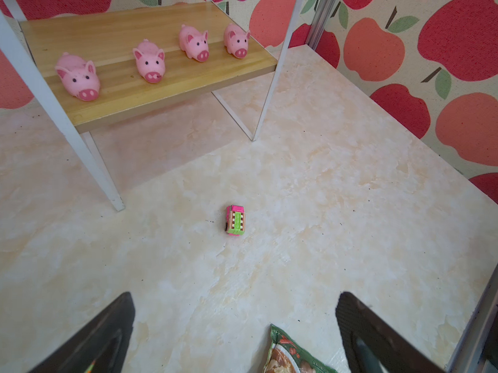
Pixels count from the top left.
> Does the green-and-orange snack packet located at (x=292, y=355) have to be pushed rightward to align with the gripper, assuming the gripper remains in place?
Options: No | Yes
No
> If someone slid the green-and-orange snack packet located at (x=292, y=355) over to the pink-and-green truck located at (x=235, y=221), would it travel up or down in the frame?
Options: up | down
up
